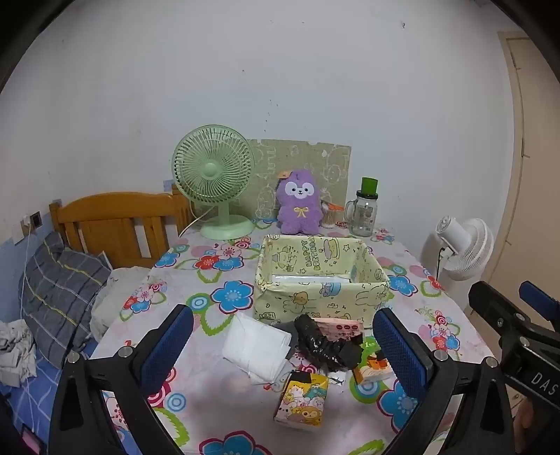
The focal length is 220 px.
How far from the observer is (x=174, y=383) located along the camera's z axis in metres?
0.217

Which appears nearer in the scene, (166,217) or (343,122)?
(343,122)

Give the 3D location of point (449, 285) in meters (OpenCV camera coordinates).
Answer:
(0.993, 0.242, 0.977)

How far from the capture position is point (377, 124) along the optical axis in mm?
631

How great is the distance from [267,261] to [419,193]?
737 millimetres

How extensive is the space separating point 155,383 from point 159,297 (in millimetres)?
366

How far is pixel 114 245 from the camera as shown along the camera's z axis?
0.766 m

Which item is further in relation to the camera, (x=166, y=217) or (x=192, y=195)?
(x=166, y=217)

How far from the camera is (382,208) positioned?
77.5 centimetres

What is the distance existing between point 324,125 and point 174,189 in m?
0.564

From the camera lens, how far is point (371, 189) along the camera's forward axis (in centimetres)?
60.8

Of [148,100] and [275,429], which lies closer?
[275,429]

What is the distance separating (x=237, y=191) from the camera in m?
0.547

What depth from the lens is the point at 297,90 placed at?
0.582 metres

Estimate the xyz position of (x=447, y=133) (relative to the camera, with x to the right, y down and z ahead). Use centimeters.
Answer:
(70.6, -47.5, 62.0)

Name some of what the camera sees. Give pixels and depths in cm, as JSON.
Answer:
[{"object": "yellow cartoon-print fabric box", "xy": [317, 298], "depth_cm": 28.4}, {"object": "green desk fan", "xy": [215, 182], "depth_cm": 49.7}, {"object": "purple plush toy", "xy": [299, 203], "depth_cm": 63.9}, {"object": "green cap", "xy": [369, 186], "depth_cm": 60.6}, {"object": "pink tissue pack", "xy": [340, 327], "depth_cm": 27.1}, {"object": "crumpled black bag", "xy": [326, 345], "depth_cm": 24.3}]

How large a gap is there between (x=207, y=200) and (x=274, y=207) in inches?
11.36

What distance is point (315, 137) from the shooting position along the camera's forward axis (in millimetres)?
660
